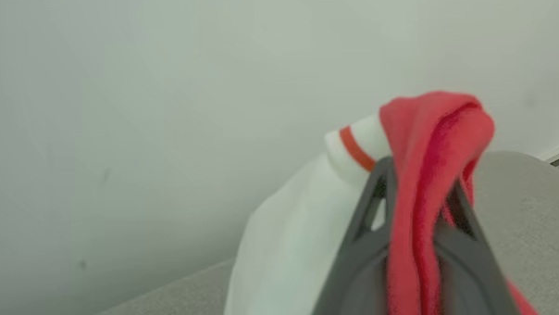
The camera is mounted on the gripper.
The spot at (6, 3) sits 13.7 inches from the camera.
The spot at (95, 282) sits 20.3 inches from the camera.
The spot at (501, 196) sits 18.8 inches from the camera.
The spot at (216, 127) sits 19.4 inches from the camera.
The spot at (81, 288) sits 20.1 inches from the camera.
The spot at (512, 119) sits 31.2 inches from the camera.
